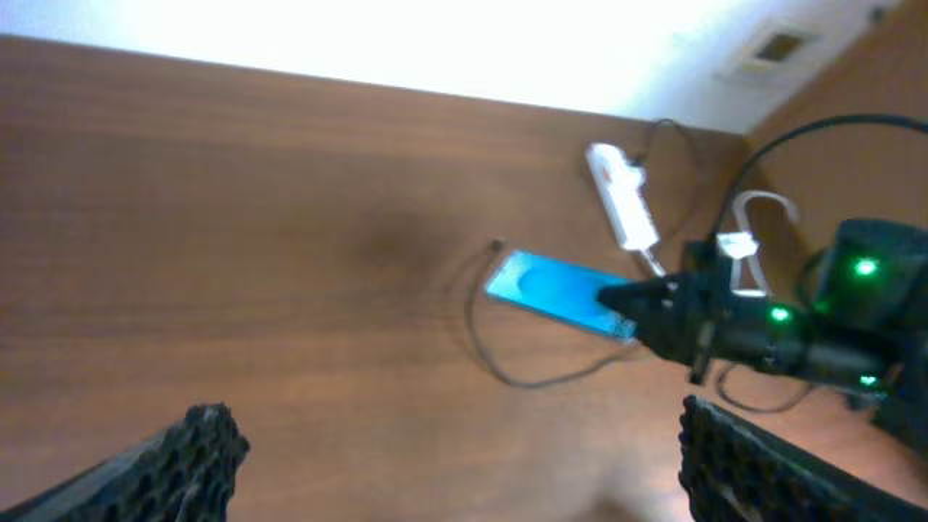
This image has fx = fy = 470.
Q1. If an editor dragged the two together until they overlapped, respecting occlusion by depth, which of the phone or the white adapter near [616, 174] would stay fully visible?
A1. the phone

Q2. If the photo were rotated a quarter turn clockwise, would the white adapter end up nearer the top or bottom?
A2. bottom

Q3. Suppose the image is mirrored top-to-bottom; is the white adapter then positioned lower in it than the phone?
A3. yes

